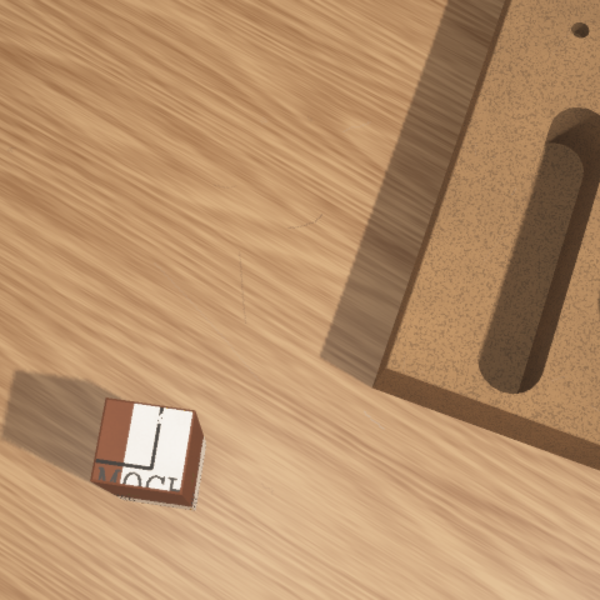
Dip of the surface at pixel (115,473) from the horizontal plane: 0°
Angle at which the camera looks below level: 74°
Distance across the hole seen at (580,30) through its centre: 0.3 inches
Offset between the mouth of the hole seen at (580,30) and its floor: 0.3 inches
